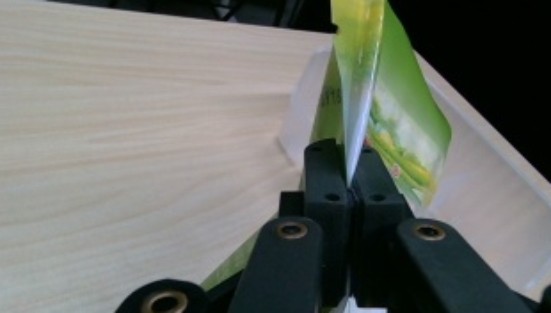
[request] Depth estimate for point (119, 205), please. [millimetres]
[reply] 261
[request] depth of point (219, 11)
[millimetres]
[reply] 1735
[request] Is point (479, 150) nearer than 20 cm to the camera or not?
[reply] Nope
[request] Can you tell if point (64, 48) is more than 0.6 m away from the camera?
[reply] Nope
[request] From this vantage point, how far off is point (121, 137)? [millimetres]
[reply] 302
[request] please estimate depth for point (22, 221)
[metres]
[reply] 0.231
